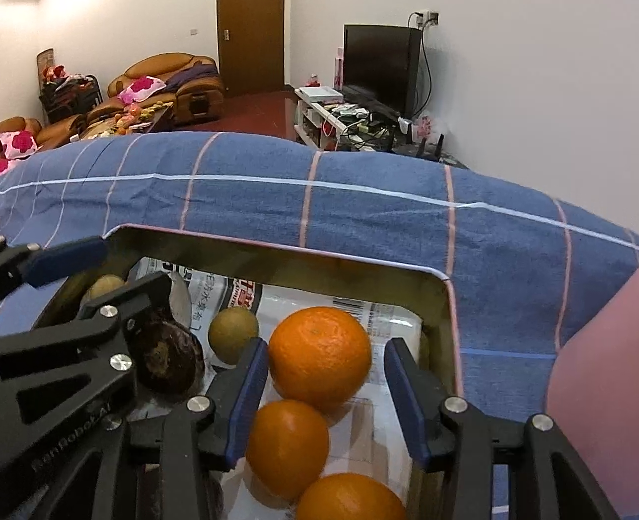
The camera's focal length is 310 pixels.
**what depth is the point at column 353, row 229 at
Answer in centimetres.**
18.0

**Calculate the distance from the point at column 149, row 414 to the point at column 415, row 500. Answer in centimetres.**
13.4

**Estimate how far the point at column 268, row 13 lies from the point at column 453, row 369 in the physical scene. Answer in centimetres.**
450.9

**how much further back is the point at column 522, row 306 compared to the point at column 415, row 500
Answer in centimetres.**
6.3

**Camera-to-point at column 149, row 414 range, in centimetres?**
12.4

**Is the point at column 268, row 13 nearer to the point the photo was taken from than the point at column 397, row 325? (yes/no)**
No

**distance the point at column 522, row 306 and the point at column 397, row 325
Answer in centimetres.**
8.4

